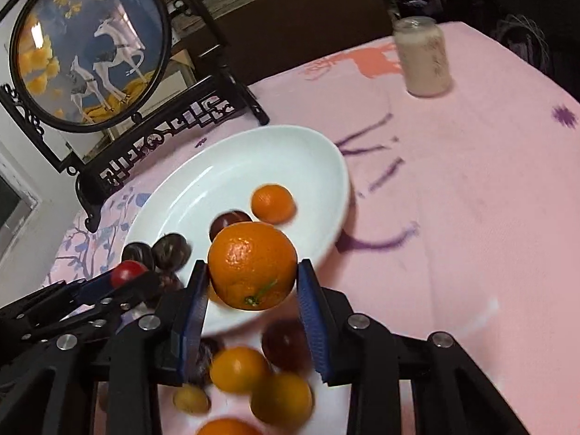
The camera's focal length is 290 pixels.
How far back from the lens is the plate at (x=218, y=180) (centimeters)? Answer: 36.0
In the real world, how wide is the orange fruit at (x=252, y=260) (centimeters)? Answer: 3.8
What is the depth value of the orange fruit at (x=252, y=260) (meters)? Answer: 0.112
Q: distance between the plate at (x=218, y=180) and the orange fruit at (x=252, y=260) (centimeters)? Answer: 25.6
